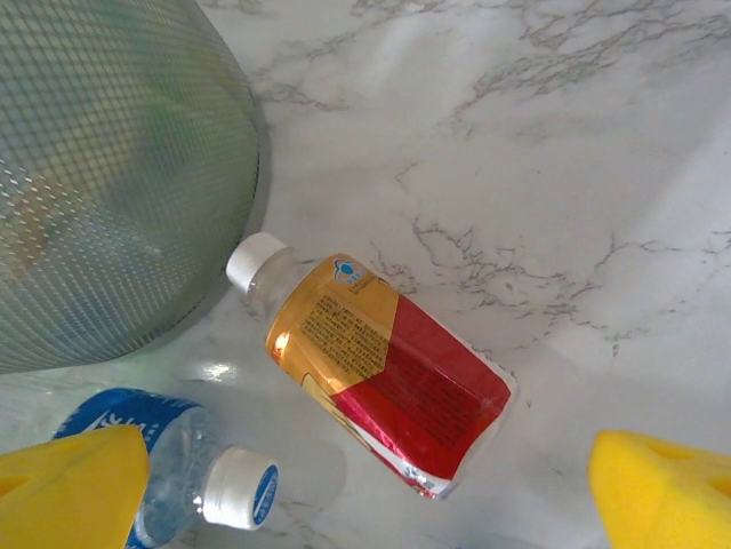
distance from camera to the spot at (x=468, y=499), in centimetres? 20.5
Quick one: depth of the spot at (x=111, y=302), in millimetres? 182
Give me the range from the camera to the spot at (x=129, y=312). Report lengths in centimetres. 19.8
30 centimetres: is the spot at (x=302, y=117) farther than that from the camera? No.
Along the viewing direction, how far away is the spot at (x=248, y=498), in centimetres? 18.4
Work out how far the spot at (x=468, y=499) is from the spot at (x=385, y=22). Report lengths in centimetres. 25.3
